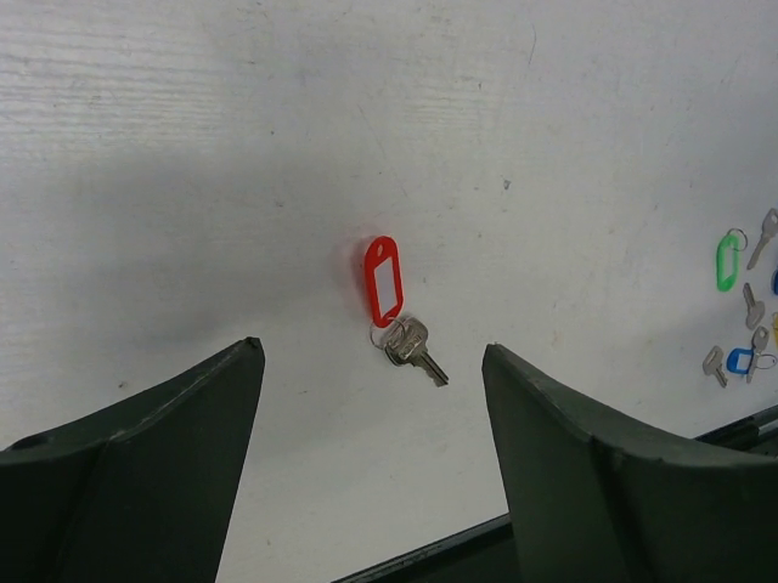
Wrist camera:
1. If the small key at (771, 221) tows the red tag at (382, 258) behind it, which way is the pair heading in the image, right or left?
right
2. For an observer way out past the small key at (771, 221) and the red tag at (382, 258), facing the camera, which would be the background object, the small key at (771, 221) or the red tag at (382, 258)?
the red tag
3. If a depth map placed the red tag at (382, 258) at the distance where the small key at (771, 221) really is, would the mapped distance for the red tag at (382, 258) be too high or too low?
too high
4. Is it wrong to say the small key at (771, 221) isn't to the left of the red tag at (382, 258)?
no
